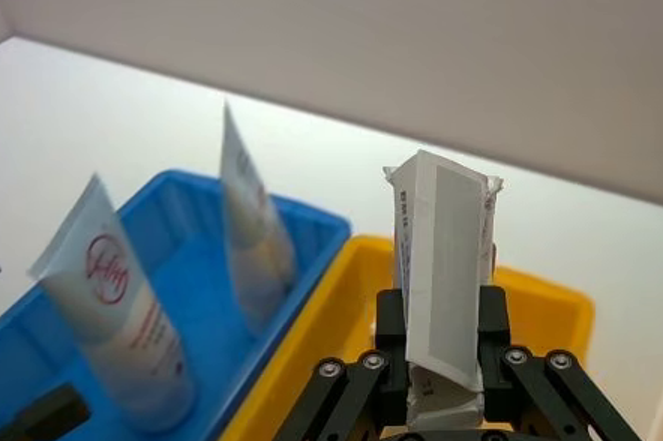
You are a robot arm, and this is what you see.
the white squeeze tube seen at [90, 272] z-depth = 11.8 inches
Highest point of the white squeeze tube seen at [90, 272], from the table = 6.8 inches
